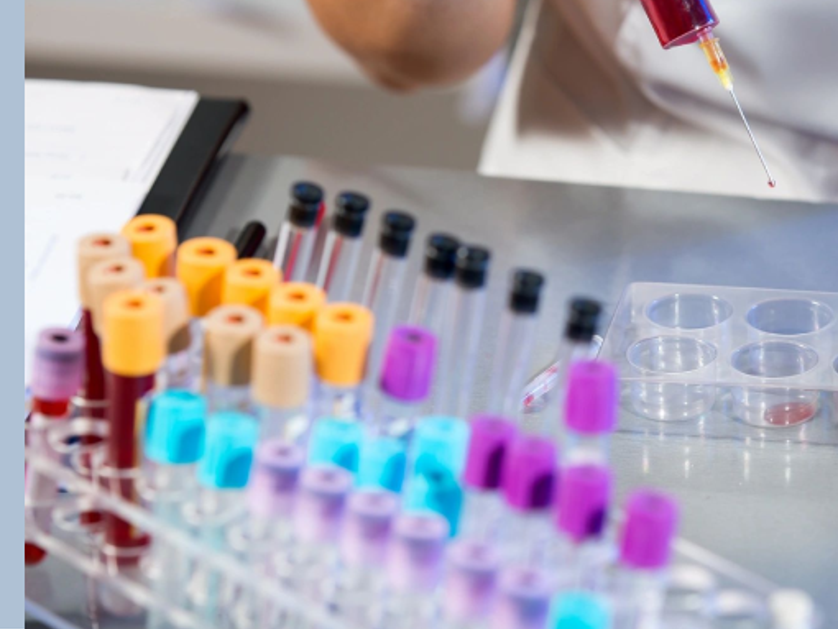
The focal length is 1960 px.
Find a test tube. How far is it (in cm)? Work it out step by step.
Location: (125, 403)
Edges: (115, 261), (115, 570)
Apparent span = 570 - 261 = 309 px
Real span ≈ 8.1 cm
Distance = focal length * real span / apparent span = 1960 * 8.1 / 309 = 51.4 cm
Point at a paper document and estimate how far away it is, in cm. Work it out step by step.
Location: (86, 178)
Edges: (27, 381), (125, 86)
Apparent span = sqrt((125 - 27)^2 + (381 - 86)^2) = 311 px
Real span ≈ 11.9 cm
Distance = focal length * real span / apparent span = 1960 * 11.9 / 311 = 75.0 cm
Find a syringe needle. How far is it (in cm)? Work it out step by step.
Location: (753, 138)
Edges: (730, 87), (774, 186)
Apparent span = sqrt((774 - 730)^2 + (186 - 87)^2) = 108 px
Real span ≈ 3.4 cm
Distance = focal length * real span / apparent span = 1960 * 3.4 / 108 = 61.7 cm
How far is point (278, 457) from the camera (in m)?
0.50
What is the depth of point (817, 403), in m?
0.64
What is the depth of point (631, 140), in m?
0.91
